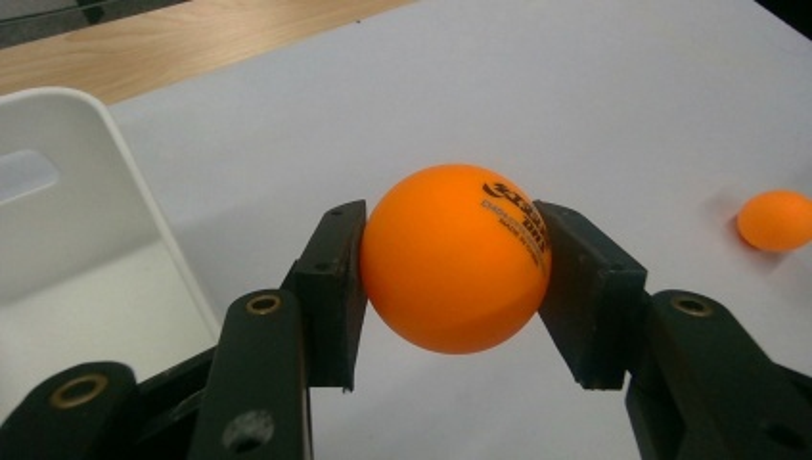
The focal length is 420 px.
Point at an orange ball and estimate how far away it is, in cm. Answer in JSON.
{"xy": [774, 221], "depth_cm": 25.9}
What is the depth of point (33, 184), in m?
0.176
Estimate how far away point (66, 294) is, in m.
0.204
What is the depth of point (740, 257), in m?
0.278
